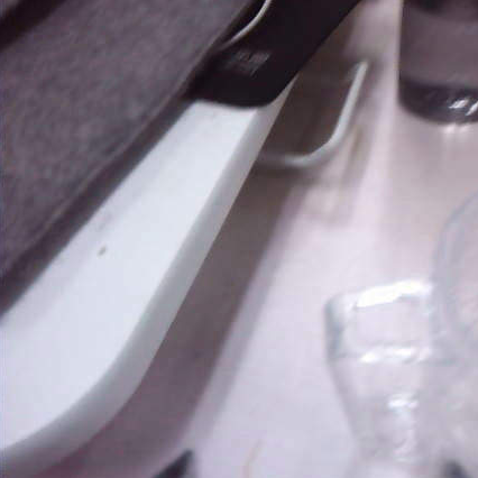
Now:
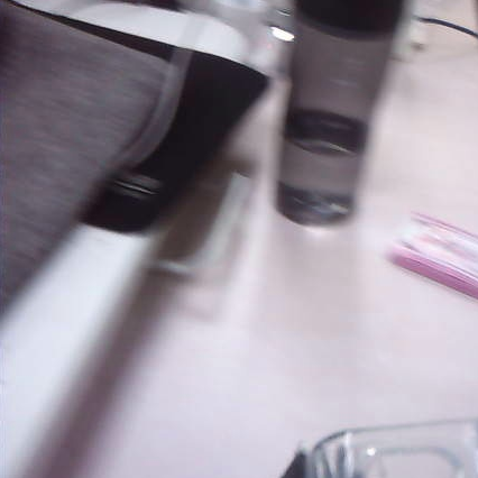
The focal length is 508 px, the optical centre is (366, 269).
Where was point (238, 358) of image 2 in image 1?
[368, 263]
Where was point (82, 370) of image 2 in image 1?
[192, 250]
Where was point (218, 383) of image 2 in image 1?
[345, 289]
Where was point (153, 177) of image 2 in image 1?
[267, 53]
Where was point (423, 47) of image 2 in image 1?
out of view
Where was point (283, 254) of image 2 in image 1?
[414, 154]
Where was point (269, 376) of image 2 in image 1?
[406, 284]
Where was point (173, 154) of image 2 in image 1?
[288, 29]
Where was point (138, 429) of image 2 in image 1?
[258, 334]
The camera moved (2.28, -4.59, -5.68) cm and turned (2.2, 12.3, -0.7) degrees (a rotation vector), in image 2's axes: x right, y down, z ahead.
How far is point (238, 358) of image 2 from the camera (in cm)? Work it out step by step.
Same point in image 1: (368, 263)
Lens distortion: small
Corrected for the turn = (368, 263) rotated by (-2.2, -12.3, 0.7) degrees = (257, 282)
Parallax in y = 282 - 358 = -76 px
Pixels from centre = 282 - 269 = 13 px
Depth = (focal length * move down - pixels from centre * move ahead) / parallax = (508 * (-4.59) - 13 * (-5.68)) / (-76) = (-2331.72 - (-73.84)) / (-76) = -2257.88 / (-76) = 29.7 cm
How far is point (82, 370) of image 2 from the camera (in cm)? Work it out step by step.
Same point in image 1: (192, 250)
Lens distortion: small
Corrected for the turn = (192, 250) rotated by (-2.2, -12.3, 0.7) degrees = (59, 266)
Parallax in y = 266 - 370 = -104 px
Pixels from centre = 266 - 269 = -3 px
Depth = (focal length * move down - pixels from centre * move ahead) / parallax = (508 * (-4.59) - (-3) * (-5.68)) / (-104) = (-2331.72 - 17.04) / (-104) = -2348.76 / (-104) = 22.6 cm
